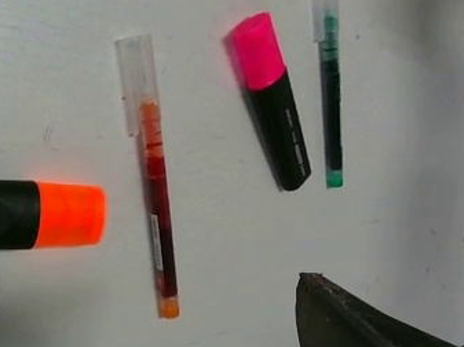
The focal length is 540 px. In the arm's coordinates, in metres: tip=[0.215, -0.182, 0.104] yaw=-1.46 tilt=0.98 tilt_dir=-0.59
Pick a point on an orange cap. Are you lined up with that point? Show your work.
Orange cap: pixel (72, 209)
Where the gripper would land if lowered vertically: (7, 238)
Error right in the picture ≈ 0.028 m
Error up in the picture ≈ 0.008 m
Picture right, in the arm's axes = (cos(yaw), sin(yaw)) = (cos(-1.46), sin(-1.46)) = (0.111, -0.994)
Picture up, in the arm's axes = (-sin(yaw), cos(yaw)) = (0.994, 0.111)
Move = error right × picture right + error up × picture up = 0.028 × (0.111, -0.994) + 0.008 × (0.994, 0.111) = (0.011, -0.027) m
New position = tip + move = (0.215, -0.182) + (0.011, -0.027) = (0.226, -0.209) m
Length of the move = √(0.011² + (-0.027)²) = 0.029 m
Lined up (within 0.02 m)? 0.029 ≥ 0.02, so no
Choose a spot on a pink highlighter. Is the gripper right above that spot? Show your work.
Pink highlighter: pixel (256, 46)
Where the gripper would land if lowered vertically: (7, 238)
Error right in the picture ≈ 0.143 m
Error up in the picture ≈ 0.081 m
Picture right, in the arm's axes = (cos(yaw), sin(yaw)) = (cos(-1.46), sin(-1.46)) = (0.111, -0.994)
Picture up, in the arm's axes = (-sin(yaw), cos(yaw)) = (0.994, 0.111)
Move = error right × picture right + error up × picture up = 0.143 × (0.111, -0.994) + 0.081 × (0.994, 0.111) = (0.096, -0.133) m
New position = tip + move = (0.215, -0.182) + (0.096, -0.133) = (0.311, -0.315) m
Length of the move = √(0.096² + (-0.133)²) = 0.164 m
Lined up (within 0.02 m)? 0.164 ≥ 0.02, so no
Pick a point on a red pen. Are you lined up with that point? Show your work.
Red pen: pixel (134, 51)
Where the gripper would land if lowered vertically: (7, 238)
Error right in the picture ≈ 0.070 m
Error up in the picture ≈ 0.074 m
Picture right, in the arm's axes = (cos(yaw), sin(yaw)) = (cos(-1.46), sin(-1.46)) = (0.111, -0.994)
Picture up, in the arm's axes = (-sin(yaw), cos(yaw)) = (0.994, 0.111)
Move = error right × picture right + error up × picture up = 0.070 × (0.111, -0.994) + 0.074 × (0.994, 0.111) = (0.081, -0.061) m
New position = tip + move = (0.215, -0.182) + (0.081, -0.061) = (0.296, -0.243) m
Length of the move = √(0.081² + (-0.061)²) = 0.101 m
Lined up (within 0.02 m)? 0.101 ≥ 0.02, so no
